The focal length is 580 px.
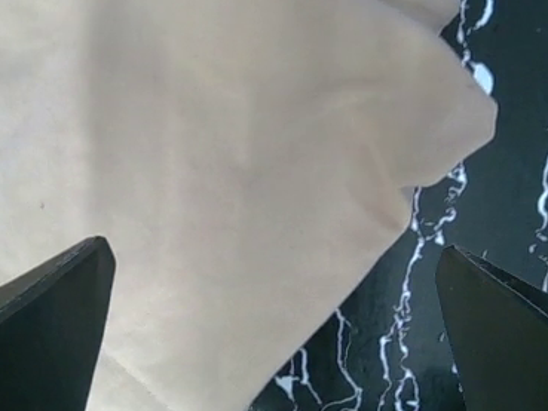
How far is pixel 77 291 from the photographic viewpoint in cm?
12.7

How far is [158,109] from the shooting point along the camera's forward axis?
224mm

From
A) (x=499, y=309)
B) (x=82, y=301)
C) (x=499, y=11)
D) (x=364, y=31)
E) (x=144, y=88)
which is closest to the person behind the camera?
(x=499, y=309)

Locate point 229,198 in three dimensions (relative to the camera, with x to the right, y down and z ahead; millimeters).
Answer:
(-17, -3, 223)

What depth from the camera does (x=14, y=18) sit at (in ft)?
0.71

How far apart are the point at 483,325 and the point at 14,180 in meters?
0.18

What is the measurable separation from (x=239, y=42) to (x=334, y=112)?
0.04 m

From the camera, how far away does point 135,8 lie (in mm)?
217

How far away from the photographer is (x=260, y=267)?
0.22m

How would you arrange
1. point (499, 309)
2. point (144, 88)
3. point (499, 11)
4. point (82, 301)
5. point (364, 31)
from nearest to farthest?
point (499, 309), point (82, 301), point (364, 31), point (144, 88), point (499, 11)

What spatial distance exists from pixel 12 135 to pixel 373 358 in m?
0.19

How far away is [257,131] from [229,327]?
7.6 centimetres

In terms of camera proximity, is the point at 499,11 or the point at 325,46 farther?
the point at 499,11

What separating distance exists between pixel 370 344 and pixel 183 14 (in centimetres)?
17.5

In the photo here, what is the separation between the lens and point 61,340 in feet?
0.39

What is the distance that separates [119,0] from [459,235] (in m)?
0.18

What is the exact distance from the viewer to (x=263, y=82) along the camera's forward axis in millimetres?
215

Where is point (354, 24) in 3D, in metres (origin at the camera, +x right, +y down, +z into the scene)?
(0.028, -0.064, 0.202)

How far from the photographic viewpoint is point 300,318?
0.731 ft

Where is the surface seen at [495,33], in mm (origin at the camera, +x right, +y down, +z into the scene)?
(99, -77, 256)

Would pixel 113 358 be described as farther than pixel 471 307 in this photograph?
Yes

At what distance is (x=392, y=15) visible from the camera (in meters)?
0.20

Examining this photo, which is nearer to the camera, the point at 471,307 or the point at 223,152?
the point at 471,307
